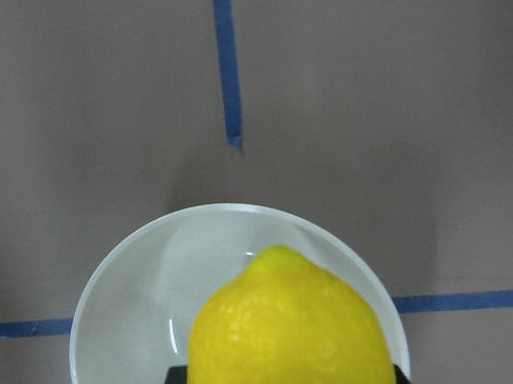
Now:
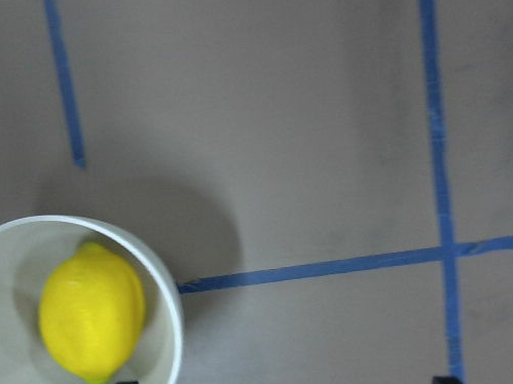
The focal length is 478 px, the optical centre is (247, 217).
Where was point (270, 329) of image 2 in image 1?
[479, 375]
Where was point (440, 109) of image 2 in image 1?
out of view
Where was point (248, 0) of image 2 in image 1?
out of view
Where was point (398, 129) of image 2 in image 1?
out of view
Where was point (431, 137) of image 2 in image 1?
out of view
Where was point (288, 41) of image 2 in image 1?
out of view
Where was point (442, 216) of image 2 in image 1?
out of view
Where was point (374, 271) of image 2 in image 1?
out of view
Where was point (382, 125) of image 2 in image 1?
out of view
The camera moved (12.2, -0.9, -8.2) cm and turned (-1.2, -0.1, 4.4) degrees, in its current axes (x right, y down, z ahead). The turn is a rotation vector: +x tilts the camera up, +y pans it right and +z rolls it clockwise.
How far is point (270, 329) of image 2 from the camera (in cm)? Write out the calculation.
In image 1: (479, 375)
Lens distortion: small
With the camera's turn undone = (479, 375) rotated by (1.2, 0.1, -4.4) degrees = (490, 346)
Parallax in x = 490 − 270 = 220 px
Pixels from centre = 490 − 247 = 243 px
Depth = (focal length × move right − pixels from centre × move ahead) ÷ parallax = (478 × 12.2 − 243 × (-8.2)) ÷ 220 = (5831.6 − (-1992.6)) ÷ 220 = 7824.2 ÷ 220 = 35.6 cm
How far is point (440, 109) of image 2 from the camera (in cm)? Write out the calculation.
In image 1: out of view, so can't triangulate
Depth ≈ 31.7 cm
